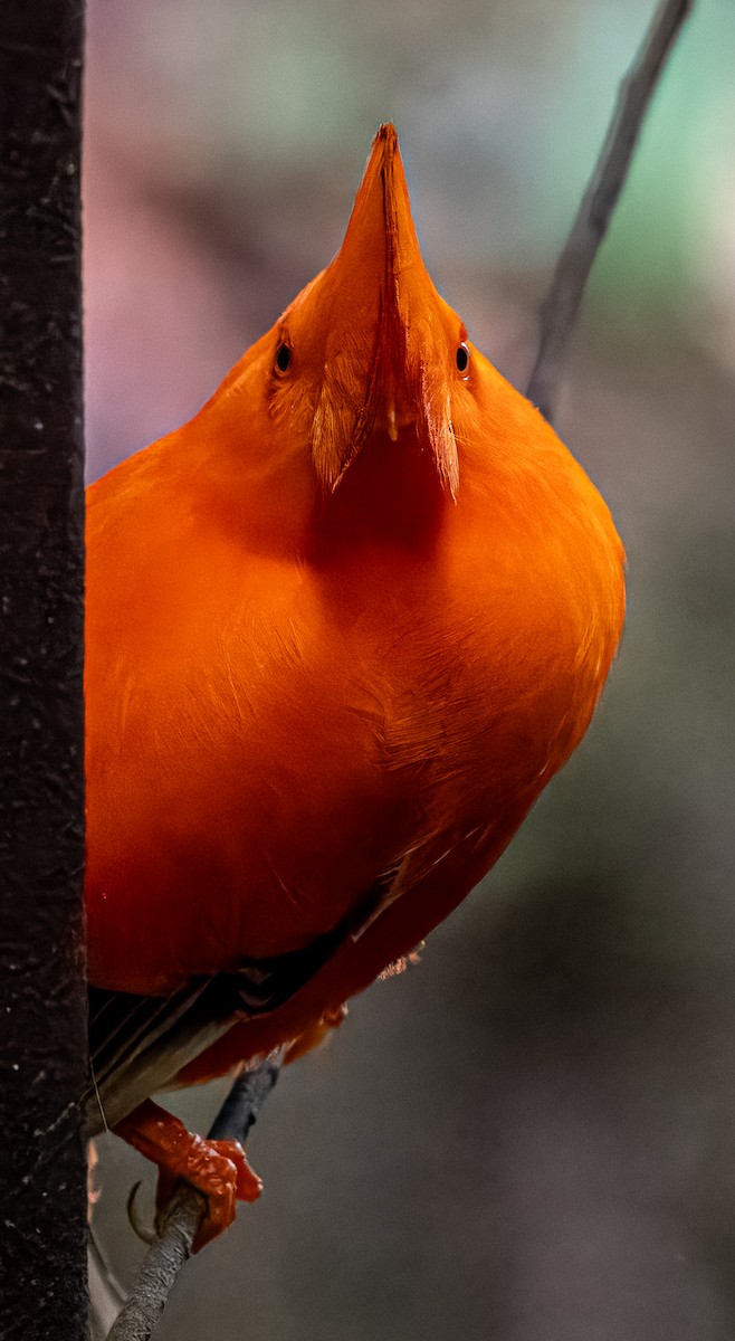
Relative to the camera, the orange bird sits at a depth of 353 millimeters.
